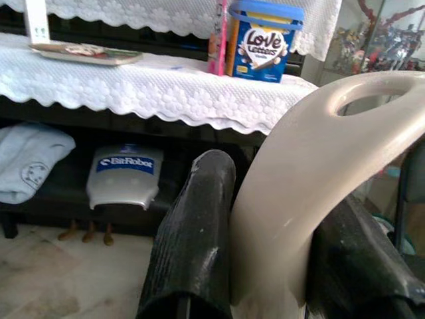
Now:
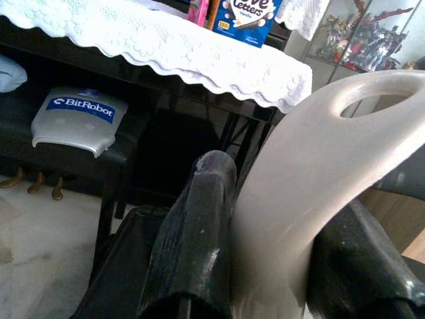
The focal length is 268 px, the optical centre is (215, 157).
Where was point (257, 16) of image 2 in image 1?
[272, 55]
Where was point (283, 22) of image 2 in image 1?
[296, 51]
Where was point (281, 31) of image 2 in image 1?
[295, 58]
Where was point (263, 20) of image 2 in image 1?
[278, 58]
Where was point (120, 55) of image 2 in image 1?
[155, 115]
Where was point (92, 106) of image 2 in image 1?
[134, 161]
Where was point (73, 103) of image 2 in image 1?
[117, 161]
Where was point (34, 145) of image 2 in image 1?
[91, 208]
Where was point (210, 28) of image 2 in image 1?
[230, 74]
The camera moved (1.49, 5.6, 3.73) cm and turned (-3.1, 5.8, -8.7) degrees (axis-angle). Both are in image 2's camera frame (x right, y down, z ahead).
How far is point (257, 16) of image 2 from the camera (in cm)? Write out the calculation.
Same point in image 1: (272, 55)
Lens distortion: small
Without the rotation = (272, 55) rotated by (3.1, -5.8, 8.7) degrees = (261, 48)
Shift in y = 48 − 16 = 32 px
Pixels from centre = 48 − 157 = -109 px
Depth = (focal length × move down − pixels from centre × move ahead) / shift = (268 × 5.6 − (-109) × 3.73) / 32 = (1500.8 − (-406.57)) / 32 = 1907.37 / 32 = 59.6 cm
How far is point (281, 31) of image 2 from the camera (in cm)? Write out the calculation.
Same point in image 1: (295, 58)
Lens distortion: small
Without the rotation = (295, 58) rotated by (3.1, -5.8, 8.7) degrees = (282, 55)
Shift in y = 55 − 31 = 24 px
Pixels from centre = 55 − 157 = -102 px
Depth = (focal length × move down − pixels from centre × move ahead) / shift = (268 × 5.6 − (-102) × 3.73) / 24 = (1500.8 − (-380.46)) / 24 = 1881.26 / 24 = 78.4 cm
